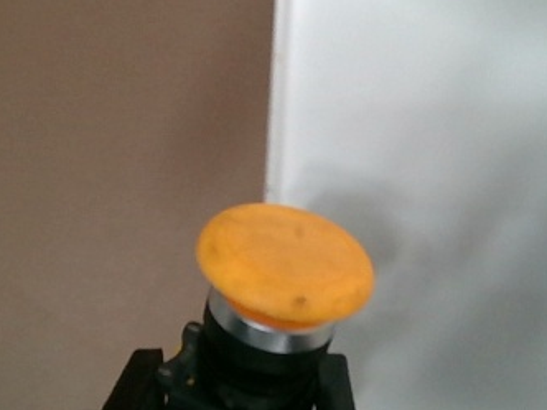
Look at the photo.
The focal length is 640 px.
(1) I'd like to know the width of the round yellow-orange cap located at <289, 270>. Give it in centimetres. Number only.
Solution: 4
(2) Work out how far the round yellow-orange cap located at <289, 270> is from the camera's viewpoint. Give it in centimetres. Number only.
Solution: 14
